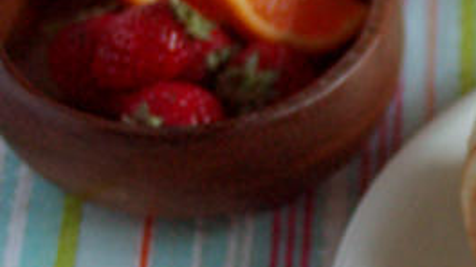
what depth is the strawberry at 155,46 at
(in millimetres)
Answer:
577 millimeters.
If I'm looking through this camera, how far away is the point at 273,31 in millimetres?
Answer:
600 millimeters.
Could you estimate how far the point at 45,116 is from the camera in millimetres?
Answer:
555 millimeters.
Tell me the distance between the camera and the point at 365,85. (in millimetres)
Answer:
576 millimeters.
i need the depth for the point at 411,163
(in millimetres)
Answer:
567 millimeters.
